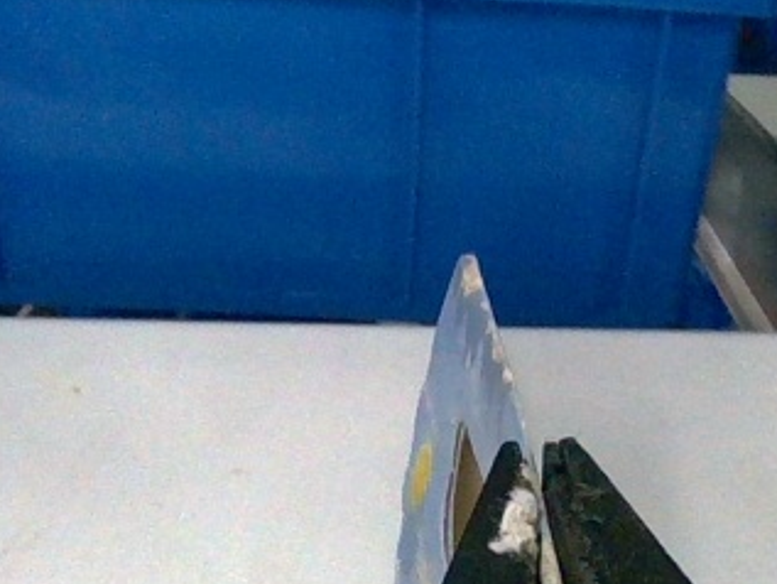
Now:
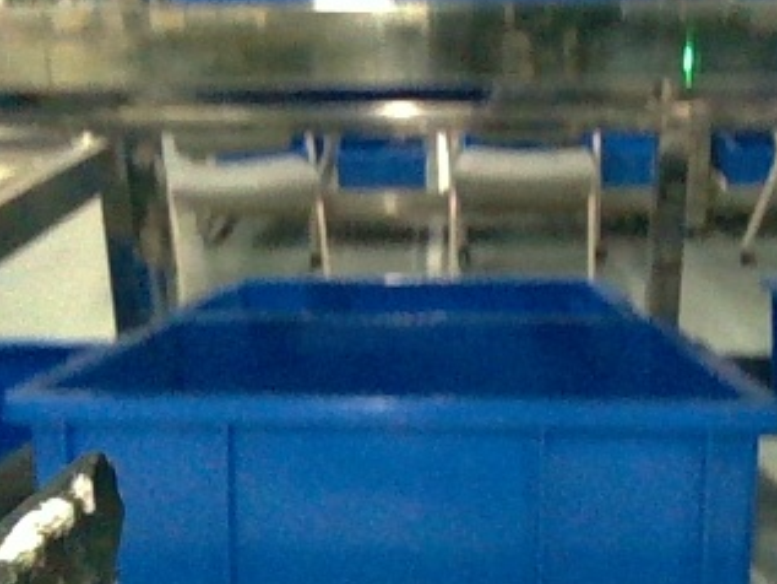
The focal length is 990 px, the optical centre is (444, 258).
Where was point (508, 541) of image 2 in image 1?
[371, 162]
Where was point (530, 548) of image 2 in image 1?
[401, 173]
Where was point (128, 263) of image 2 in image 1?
out of view
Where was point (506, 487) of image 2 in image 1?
[367, 85]
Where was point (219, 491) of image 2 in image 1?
out of view
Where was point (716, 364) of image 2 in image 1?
out of view
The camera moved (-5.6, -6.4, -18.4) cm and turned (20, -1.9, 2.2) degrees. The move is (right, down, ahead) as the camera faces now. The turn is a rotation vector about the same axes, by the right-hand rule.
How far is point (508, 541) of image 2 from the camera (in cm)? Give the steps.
In image 1: (371, 162)
Lens distortion: small
Corrected for the turn = (371, 162) rotated by (-20, 1.9, -2.2) degrees = (406, 515)
Disparity in x = 406 - 508 = -102 px
Pixels from centre = 406 - 444 = -38 px
Depth = (focal length · move right - pixels from centre · move ahead) / disparity = (990 · (-5.6) - (-38) · (-18.4)) / (-102) = (-5544 - 699.2) / (-102) = -6243.2 / (-102) = 61.2 cm
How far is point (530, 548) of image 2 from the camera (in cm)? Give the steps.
In image 1: (401, 173)
Lens distortion: small
Corrected for the turn = (401, 173) rotated by (-20, 1.9, -2.2) degrees = (437, 526)
Disparity in x = 437 - 530 = -93 px
Pixels from centre = 437 - 444 = -7 px
Depth = (focal length · move right - pixels from centre · move ahead) / disparity = (990 · (-5.6) - (-7) · (-18.4)) / (-93) = (-5544 - 128.8) / (-93) = -5672.8 / (-93) = 61.0 cm
